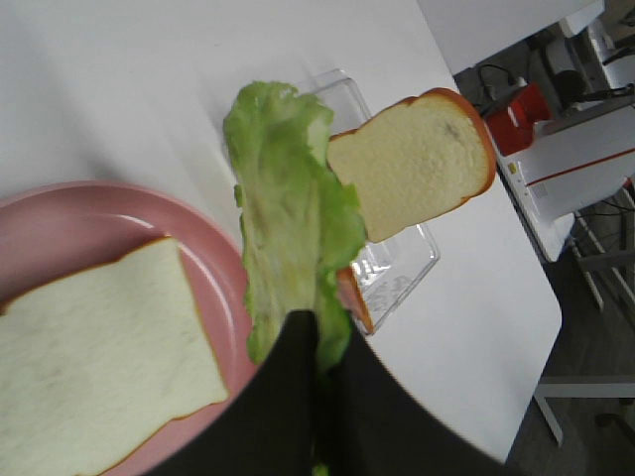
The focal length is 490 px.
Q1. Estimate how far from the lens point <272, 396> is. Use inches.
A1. Point <272, 396> sits about 3.1 inches away.

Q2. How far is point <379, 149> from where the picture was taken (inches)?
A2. Approximately 16.4 inches.

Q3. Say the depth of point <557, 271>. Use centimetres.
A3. Point <557, 271> sits about 248.9 centimetres away.

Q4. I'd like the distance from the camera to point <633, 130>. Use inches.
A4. Maybe 58.4 inches.

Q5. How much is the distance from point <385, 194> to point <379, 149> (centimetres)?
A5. I'd say 4.1 centimetres.

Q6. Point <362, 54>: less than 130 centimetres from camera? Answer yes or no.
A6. yes

